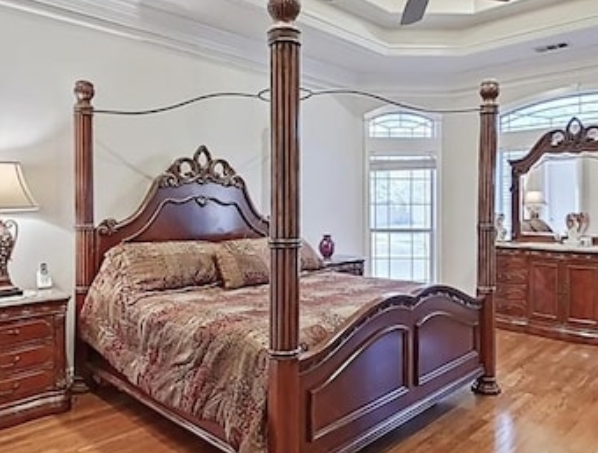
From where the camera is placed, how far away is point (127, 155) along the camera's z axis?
4636 millimetres

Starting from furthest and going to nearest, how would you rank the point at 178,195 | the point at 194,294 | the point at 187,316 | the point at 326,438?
the point at 178,195 > the point at 194,294 > the point at 187,316 > the point at 326,438

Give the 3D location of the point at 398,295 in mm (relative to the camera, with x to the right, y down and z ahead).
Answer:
(581, 400, 3238)

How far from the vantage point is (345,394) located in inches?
112

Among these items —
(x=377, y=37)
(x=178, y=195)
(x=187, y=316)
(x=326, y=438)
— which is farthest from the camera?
(x=377, y=37)

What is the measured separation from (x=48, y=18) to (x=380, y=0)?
9.30ft

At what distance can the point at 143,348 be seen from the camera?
11.2 feet

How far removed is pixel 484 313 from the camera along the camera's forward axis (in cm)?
403

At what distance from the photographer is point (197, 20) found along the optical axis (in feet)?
16.2

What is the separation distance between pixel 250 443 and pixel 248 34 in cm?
392

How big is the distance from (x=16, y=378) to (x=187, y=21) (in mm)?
3118

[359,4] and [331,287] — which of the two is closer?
[331,287]

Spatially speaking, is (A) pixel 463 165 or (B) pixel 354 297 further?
(A) pixel 463 165

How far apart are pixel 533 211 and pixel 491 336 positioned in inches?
99.2

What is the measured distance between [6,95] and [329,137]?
3.42m

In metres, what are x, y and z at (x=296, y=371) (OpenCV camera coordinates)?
(0.00, 0.63, 2.48)

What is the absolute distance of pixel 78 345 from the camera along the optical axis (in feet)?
13.9

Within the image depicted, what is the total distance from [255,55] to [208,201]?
1.63m

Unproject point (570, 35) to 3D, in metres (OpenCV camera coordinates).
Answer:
(2.56, -1.79, 5.12)

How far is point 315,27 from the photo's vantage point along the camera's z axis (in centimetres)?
503

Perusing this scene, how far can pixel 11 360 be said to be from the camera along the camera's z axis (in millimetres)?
3601

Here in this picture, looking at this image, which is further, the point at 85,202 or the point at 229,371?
the point at 85,202

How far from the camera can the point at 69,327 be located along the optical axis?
4274 millimetres
